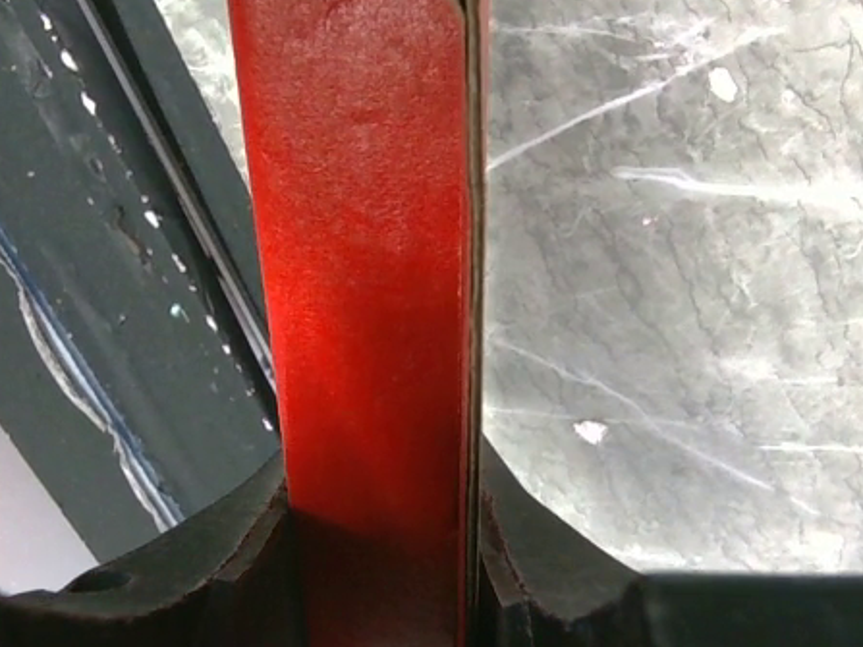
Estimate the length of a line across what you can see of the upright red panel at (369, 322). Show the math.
Physical size ≈ 2.5 cm
Endpoints: (268, 327), (470, 319)
Apparent size = √((470 − 268)² + (327 − 319)²) = 202 px
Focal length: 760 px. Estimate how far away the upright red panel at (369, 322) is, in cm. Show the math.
Depth = focal length × physical size ÷ apparent size = 760 × 2.5 ÷ 202 = 9.4 cm
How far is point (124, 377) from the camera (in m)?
0.276
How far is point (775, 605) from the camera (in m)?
0.032
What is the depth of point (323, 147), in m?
0.083
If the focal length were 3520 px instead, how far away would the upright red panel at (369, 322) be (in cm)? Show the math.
Depth = focal length × physical size ÷ apparent size = 3520 × 2.5 ÷ 202 = 43.6 cm
